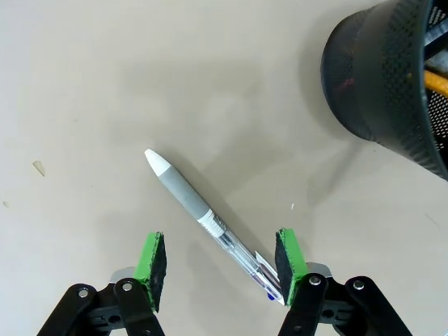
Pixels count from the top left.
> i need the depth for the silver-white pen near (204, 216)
about 17.1 centimetres
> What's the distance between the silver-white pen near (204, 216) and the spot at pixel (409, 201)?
about 14.0 centimetres
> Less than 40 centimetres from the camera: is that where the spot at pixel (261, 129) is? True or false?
true
